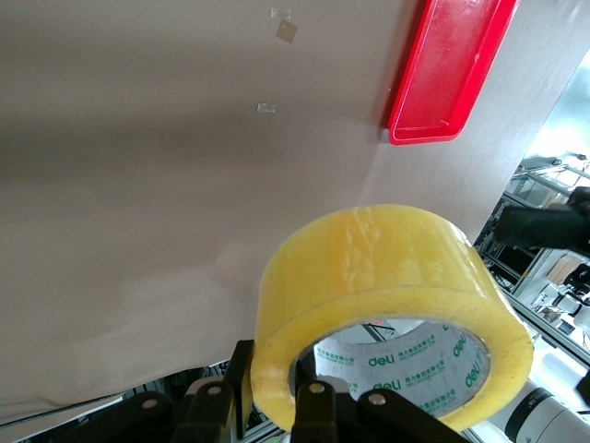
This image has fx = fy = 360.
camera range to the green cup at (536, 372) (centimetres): No green cup visible
